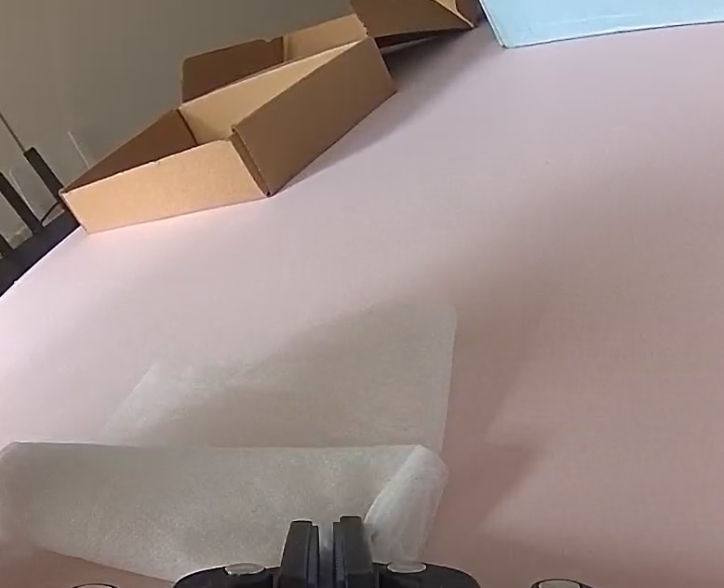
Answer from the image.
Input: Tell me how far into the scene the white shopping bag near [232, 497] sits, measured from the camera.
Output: 168 mm
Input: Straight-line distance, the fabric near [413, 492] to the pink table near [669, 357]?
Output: 77 mm
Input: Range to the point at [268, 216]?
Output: 414 mm
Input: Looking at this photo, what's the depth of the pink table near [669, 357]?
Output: 170 mm
